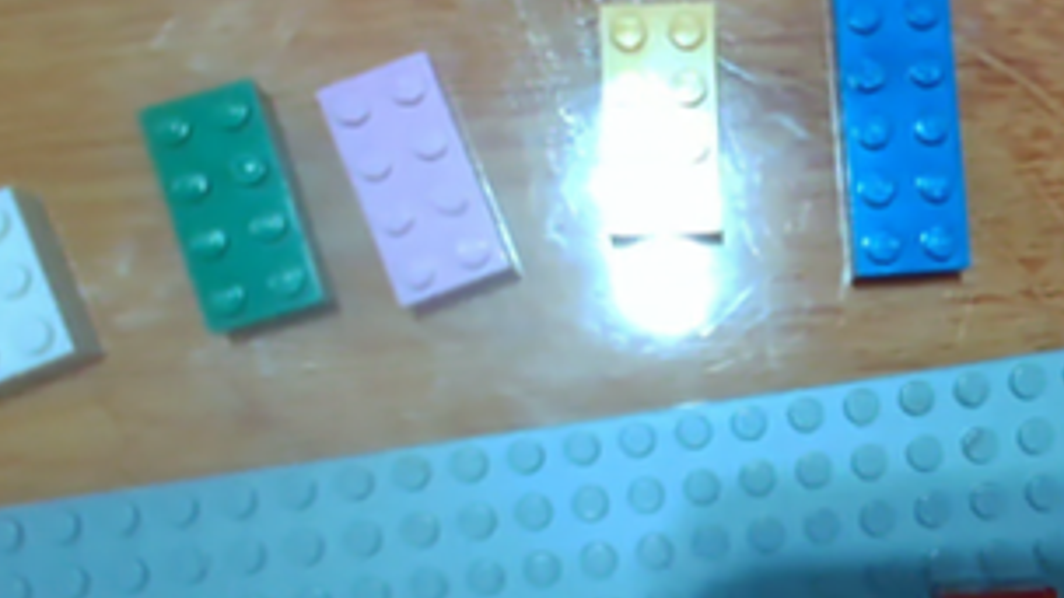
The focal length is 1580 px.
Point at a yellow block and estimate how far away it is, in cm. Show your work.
Position in the image: (663, 110)
Endpoints: (659, 5), (659, 232)
Apparent size = 232 - 5 = 227 px
Actual size: about 3.2 cm
Depth = focal length * actual size / apparent size = 1580 * 3.2 / 227 = 22.3 cm
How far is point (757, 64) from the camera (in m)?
0.229
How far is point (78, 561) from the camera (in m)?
0.222
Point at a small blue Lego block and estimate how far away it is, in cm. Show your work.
Position in the image: (887, 12)
Endpoints: (840, 106), (955, 97)
Apparent size = sqrt((955 - 840)^2 + (106 - 97)^2) = 115 px
Actual size: about 1.6 cm
Depth = focal length * actual size / apparent size = 1580 * 1.6 / 115 = 22.0 cm
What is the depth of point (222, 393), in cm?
22.6
